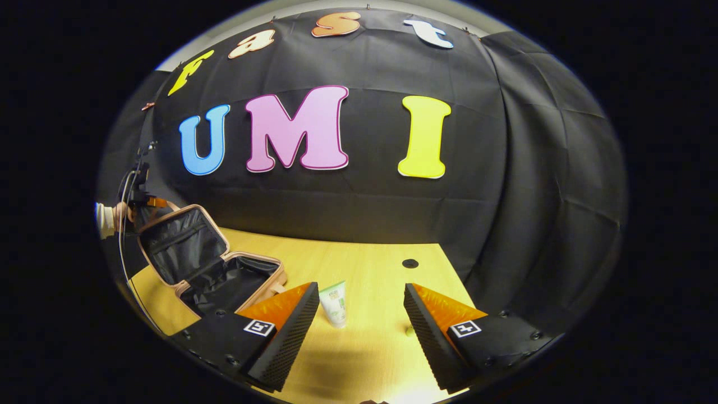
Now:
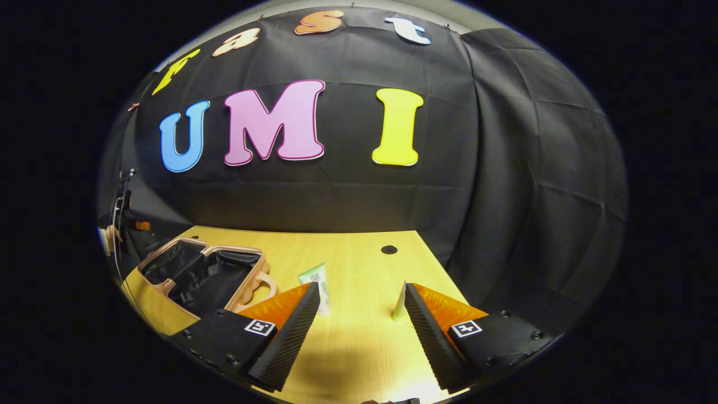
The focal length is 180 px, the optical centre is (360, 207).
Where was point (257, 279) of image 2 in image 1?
[272, 289]
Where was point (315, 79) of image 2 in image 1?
[338, 85]
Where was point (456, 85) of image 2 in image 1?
[482, 92]
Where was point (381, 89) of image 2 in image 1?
[406, 96]
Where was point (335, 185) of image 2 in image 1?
[359, 196]
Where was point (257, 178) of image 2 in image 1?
[280, 185]
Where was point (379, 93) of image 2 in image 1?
[405, 101]
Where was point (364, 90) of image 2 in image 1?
[389, 97]
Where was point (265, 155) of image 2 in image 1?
[287, 163]
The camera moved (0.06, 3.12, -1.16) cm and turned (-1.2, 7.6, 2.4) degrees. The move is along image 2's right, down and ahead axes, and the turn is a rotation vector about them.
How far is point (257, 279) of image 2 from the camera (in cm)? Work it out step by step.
Match in image 1: (272, 289)
Lens distortion: too large to triangulate
Estimated depth ≈ 35.8 cm
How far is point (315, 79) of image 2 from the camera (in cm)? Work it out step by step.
Match in image 1: (338, 85)
Lens distortion: too large to triangulate
Estimated depth ≈ 42.0 cm
